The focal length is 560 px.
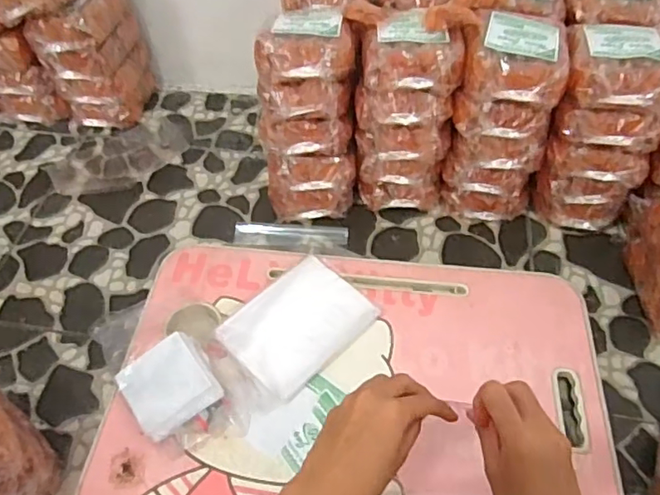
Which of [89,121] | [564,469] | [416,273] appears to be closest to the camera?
[564,469]

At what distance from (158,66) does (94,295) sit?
1.592 ft

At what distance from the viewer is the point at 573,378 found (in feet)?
2.22

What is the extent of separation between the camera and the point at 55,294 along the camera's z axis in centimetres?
81.3

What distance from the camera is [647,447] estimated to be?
0.68m

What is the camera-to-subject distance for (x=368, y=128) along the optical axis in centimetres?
77.1

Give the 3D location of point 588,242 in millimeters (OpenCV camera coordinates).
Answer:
(400, -7, 862)

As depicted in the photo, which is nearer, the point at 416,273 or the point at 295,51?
the point at 295,51

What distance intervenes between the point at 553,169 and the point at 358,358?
1.276ft

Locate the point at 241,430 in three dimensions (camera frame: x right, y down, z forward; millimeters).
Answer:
(-103, 211, 643)

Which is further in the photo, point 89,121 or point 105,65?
point 89,121

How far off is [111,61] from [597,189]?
79.1 cm

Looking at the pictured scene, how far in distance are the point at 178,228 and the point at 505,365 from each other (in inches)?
20.82

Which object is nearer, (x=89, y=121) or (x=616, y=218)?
(x=616, y=218)

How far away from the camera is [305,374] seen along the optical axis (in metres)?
0.68

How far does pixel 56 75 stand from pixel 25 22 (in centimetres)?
9.7

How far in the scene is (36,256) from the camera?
0.85 metres

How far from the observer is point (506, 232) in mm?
877

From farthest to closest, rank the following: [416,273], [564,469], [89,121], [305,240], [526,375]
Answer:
[89,121] → [305,240] → [416,273] → [526,375] → [564,469]

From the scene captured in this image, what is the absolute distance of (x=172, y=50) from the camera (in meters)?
1.05

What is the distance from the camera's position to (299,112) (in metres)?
0.78

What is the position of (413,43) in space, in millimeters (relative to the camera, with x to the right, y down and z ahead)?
(106, -258, 705)

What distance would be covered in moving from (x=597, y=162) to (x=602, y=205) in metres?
0.10
